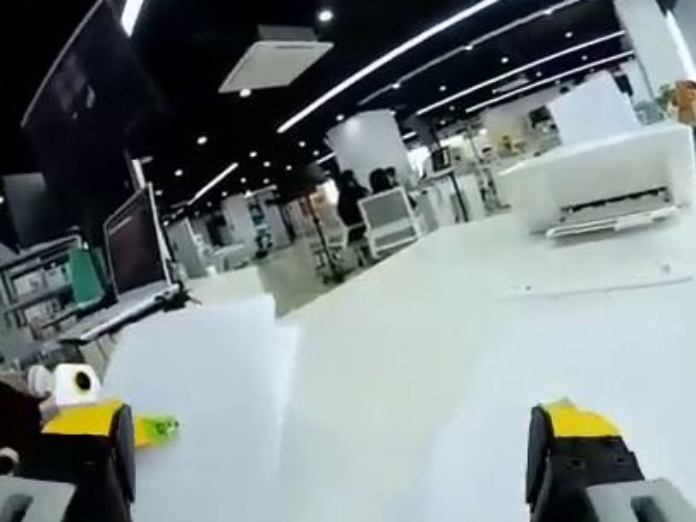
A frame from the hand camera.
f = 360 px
Along the camera's viewing axis, the spot at 421,232 is 3.26 m out.
The vector from the spot at 311,131 to the spot at 85,124 has a length of 4.63 m.
The spot at 456,467 sits 0.21 m from the camera.
The distance separating the spot at 317,157 and the spot at 456,467 is roughly 5.11 m.
The distance between the lens and the spot at 311,131 is 5.03 m.
The depth gap between the spot at 179,4 and the farther spot at 317,157 is 3.00 m.
Of the pair the spot at 451,48 and the spot at 85,124, the one farther out is the spot at 451,48.
Between the spot at 421,232 and the spot at 451,48, the distance is 3.26 m.
